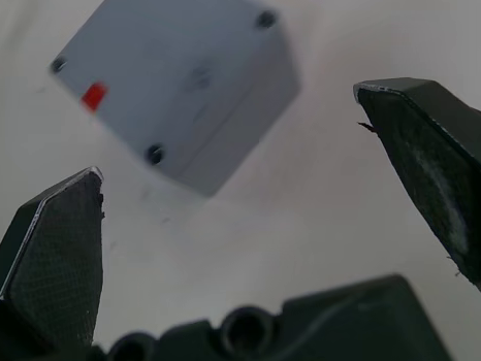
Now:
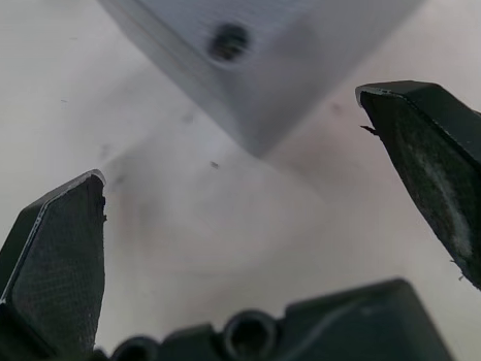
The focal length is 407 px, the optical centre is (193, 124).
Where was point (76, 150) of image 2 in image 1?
hidden
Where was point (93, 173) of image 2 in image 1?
on the gripper
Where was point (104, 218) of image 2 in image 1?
on the gripper
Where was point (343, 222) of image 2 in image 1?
[199, 223]
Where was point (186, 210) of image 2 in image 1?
[112, 243]
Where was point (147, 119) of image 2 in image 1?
hidden
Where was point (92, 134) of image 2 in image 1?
hidden
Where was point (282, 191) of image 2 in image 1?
[164, 215]
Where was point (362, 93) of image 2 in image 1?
on the gripper
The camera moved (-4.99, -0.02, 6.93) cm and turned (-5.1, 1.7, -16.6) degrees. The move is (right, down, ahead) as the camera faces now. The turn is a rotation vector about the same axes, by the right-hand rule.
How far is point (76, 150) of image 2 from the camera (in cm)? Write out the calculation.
Match in image 1: hidden, so can't triangulate
Depth ≈ 11.7 cm
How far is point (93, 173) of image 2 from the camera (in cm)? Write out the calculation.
Match in image 1: it moves with the camera, so can't triangulate
Depth ≈ 10.6 cm
